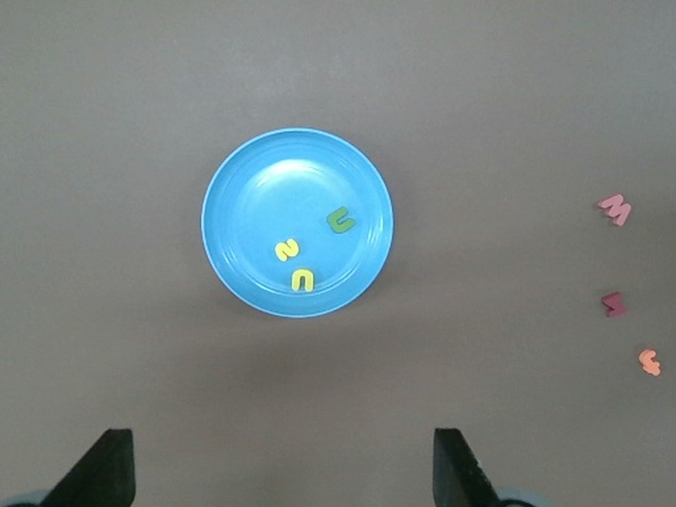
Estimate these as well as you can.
[INFO] the surface at (504,125) camera distance: 21.8in
[INFO] depth at the surface at (413,129): 21.5in
[INFO] distance from camera to the surface at (392,280): 22.4in
[INFO] the surface at (626,200) distance from viewpoint: 22.7in
[INFO] the surface at (507,365) depth estimate: 23.5in
[INFO] the surface at (533,438) camera range: 24.2in
